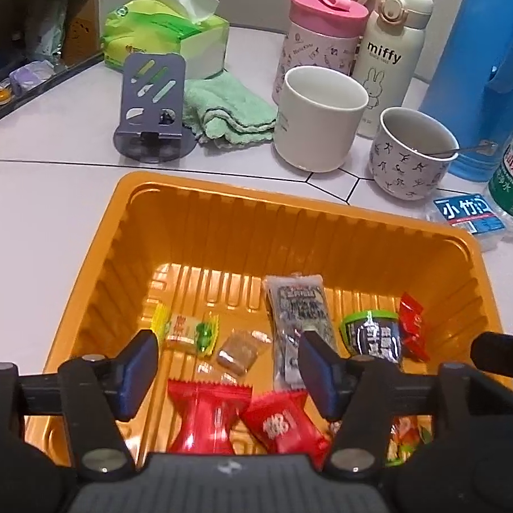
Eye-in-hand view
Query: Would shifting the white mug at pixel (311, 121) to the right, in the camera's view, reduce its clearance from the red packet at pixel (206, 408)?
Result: no
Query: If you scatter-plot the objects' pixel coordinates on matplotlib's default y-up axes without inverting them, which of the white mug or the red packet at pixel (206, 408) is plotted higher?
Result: the red packet
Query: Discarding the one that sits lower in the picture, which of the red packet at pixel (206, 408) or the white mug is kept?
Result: the white mug
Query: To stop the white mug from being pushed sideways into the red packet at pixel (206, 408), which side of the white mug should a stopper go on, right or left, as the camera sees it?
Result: left
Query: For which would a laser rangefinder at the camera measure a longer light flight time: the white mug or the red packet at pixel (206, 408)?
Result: the white mug
